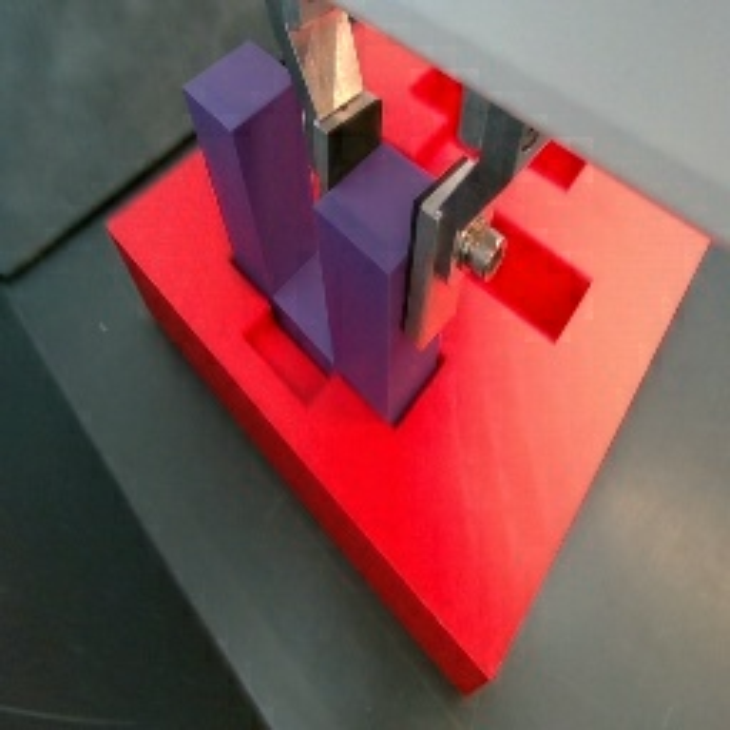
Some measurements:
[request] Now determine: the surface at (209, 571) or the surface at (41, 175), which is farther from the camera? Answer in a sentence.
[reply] The surface at (41, 175) sits farther back.
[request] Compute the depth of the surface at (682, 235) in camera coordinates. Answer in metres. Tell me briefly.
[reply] About 0.207 meters from the camera.
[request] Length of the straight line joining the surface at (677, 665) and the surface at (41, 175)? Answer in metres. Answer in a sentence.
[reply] It comes to 0.402 meters.
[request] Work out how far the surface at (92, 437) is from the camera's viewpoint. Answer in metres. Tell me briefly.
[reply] Around 0.236 meters.
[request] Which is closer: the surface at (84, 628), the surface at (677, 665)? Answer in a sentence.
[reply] Pretty sure it's the surface at (84, 628).
